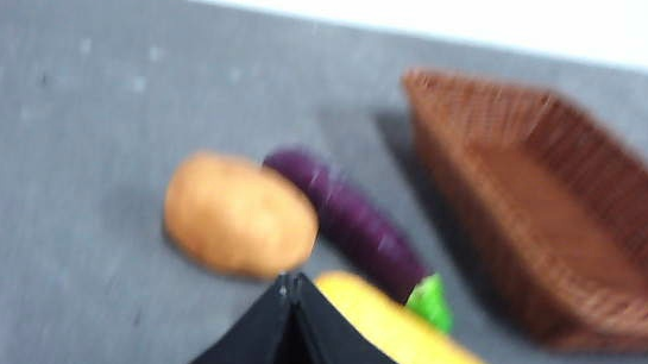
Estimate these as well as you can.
Input: 200 mm forward along the gripper axis — would that still leave it short of the potato? (yes/no)
Output: No
Input: wrist view, how much up or down to line the jaws with the yellow vegetable at column 440, row 362?
Output: That's 94 mm down, gripper frame.
Input: State the distance between the gripper fingertips and the wicker basket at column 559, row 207.
Output: 423 mm, roughly.
Input: Does reaching the potato mean moving the hand left or right?
Output: Left, no doubt.
Input: please estimate depth for the yellow vegetable at column 440, row 362
Output: Looks like 249 mm.
